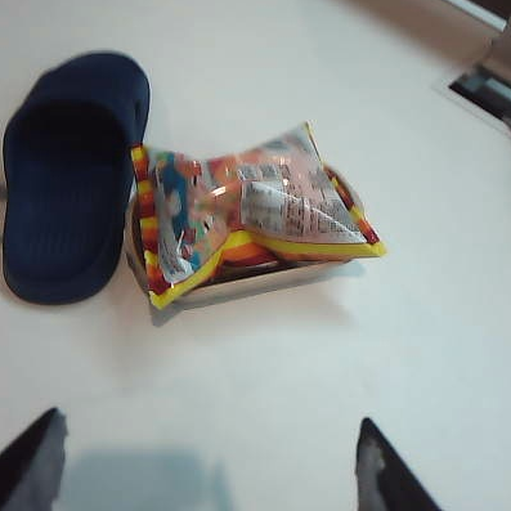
Question: Fingertips to the bag seen at 245,209, what's the distance? Answer in a sentence.
Answer: The gap between the jaw tips and the bag seen at 245,209 is about 321 mm.

Question: how far ahead of the gripper tips is the box seen at 263,277 along its axis
Answer in a sentence.
Answer: Along the tool axis, the box seen at 263,277 sits beyond the tool tip by 280 mm.

Question: lateral delta fingertips to the box seen at 263,277
Answer in a sentence.
Answer: The side offset from the fingertips to the box seen at 263,277 works out to 3 mm to the right.

